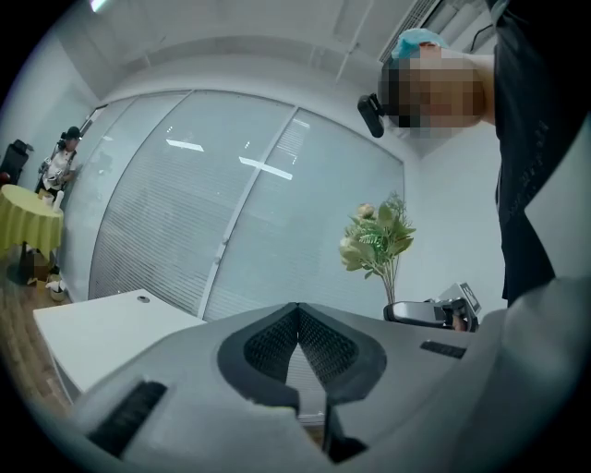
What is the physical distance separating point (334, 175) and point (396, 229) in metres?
0.746

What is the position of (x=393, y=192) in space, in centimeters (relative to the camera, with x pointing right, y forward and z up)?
(74.2, 90.7, 32.4)

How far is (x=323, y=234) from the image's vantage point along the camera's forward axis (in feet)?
2.473

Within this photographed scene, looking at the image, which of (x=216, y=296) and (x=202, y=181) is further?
(x=202, y=181)

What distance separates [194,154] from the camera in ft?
2.274

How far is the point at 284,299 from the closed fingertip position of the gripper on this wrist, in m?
0.622

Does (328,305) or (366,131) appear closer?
(328,305)

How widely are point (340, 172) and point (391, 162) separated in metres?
0.570

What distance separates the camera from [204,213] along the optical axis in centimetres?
65.6

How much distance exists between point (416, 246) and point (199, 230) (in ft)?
4.652

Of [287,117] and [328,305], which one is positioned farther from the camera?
[287,117]

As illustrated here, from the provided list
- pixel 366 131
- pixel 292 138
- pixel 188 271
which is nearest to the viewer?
pixel 188 271

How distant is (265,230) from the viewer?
70.4 cm

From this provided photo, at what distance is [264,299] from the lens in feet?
2.125

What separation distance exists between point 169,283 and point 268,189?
2.430 ft

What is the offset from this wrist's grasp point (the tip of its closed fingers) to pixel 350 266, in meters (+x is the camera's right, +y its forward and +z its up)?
(0.097, 0.145, -0.007)

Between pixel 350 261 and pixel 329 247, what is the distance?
0.503 meters

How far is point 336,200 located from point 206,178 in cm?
77.4

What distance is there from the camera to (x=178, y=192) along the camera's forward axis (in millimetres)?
643

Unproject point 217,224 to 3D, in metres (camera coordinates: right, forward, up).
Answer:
(-0.404, 0.661, 0.058)

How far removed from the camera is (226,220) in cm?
67.2

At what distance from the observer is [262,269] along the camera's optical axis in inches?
26.41

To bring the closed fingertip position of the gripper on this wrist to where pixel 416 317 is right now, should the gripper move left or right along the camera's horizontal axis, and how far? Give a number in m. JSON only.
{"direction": "right", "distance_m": 0.134}

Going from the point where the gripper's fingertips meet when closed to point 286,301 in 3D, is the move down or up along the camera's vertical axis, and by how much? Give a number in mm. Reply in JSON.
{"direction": "down", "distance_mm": 284}

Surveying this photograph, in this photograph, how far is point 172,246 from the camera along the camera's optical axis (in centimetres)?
59.6

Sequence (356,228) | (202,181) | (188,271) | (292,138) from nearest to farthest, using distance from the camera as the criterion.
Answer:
1. (356,228)
2. (188,271)
3. (202,181)
4. (292,138)

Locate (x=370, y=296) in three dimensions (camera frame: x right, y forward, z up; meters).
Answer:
(0.447, 0.737, -0.365)
